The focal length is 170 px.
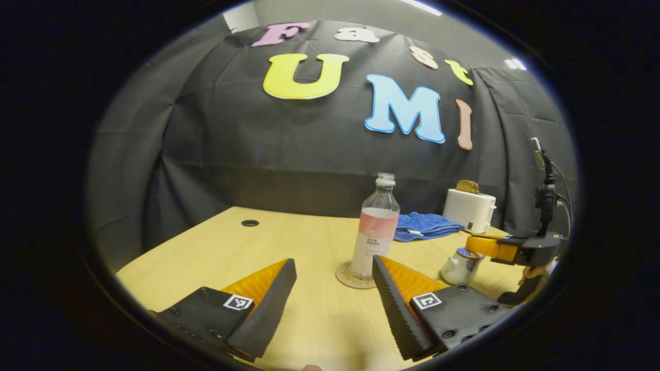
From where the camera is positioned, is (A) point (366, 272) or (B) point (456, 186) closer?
(A) point (366, 272)

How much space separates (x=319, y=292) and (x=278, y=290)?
0.168m

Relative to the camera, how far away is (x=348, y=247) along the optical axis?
0.389m

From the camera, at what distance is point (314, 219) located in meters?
0.594

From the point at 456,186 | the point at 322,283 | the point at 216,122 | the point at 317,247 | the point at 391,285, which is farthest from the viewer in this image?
the point at 456,186

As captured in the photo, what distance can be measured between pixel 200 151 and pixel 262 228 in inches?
19.00

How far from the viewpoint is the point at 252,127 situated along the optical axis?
0.546 metres

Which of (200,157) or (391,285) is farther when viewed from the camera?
(200,157)

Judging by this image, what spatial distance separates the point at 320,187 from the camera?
60.0cm

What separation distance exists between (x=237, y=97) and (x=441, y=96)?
3.231 ft

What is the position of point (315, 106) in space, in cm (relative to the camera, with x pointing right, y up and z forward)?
(-5.5, 35.0, 55.6)

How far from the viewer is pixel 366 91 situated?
562mm

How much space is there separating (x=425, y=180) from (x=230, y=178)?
2.639ft

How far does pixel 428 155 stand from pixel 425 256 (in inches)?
19.07

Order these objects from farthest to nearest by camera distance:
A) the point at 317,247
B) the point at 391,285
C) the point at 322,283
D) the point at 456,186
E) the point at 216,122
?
the point at 456,186 → the point at 216,122 → the point at 317,247 → the point at 322,283 → the point at 391,285

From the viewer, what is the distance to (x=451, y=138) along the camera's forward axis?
1.978ft

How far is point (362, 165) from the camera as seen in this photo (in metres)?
0.594

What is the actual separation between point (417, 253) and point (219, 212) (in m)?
0.751

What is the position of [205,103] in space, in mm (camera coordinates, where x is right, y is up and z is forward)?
(-583, 444, 503)

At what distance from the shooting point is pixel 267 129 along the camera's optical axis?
1.812 ft

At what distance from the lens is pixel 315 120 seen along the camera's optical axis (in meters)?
0.563

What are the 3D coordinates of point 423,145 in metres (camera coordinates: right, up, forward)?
(0.394, 0.205, 0.599)

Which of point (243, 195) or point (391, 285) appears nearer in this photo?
point (391, 285)
